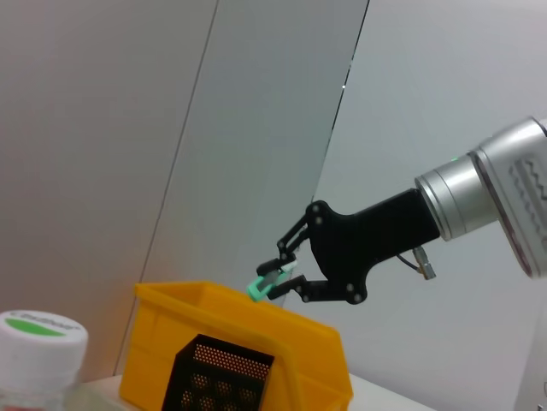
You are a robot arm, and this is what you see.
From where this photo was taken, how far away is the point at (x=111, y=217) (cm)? 53.4
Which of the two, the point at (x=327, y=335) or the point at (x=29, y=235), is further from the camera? point at (x=327, y=335)
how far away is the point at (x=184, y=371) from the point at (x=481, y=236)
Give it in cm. 60.2
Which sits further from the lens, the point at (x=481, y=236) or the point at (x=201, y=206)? point at (x=481, y=236)
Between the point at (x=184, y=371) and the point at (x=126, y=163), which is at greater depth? point at (x=126, y=163)
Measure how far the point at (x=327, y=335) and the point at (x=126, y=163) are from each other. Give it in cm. 28.4
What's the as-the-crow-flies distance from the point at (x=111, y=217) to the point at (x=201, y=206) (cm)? 15.0
